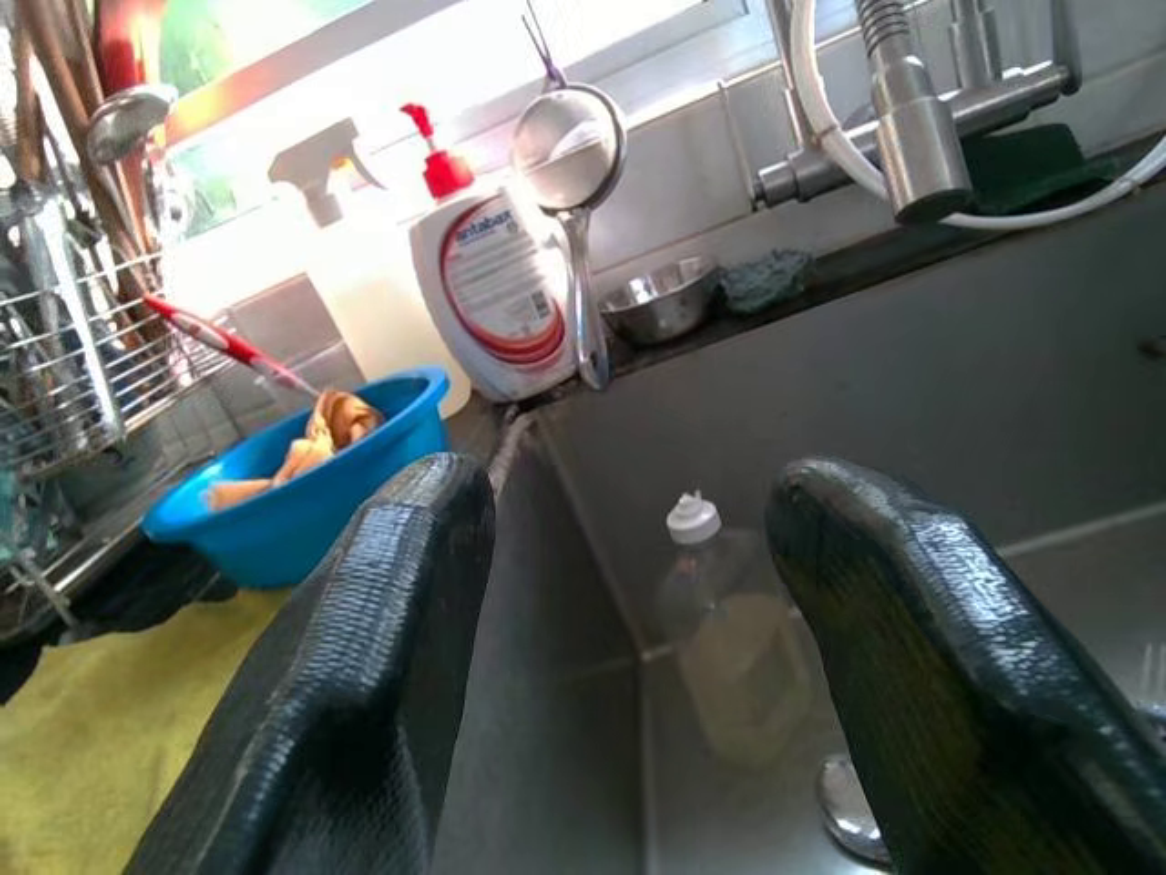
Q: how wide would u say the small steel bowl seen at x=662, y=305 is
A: 7.3 cm
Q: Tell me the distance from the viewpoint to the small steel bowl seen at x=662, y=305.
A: 45.9 cm
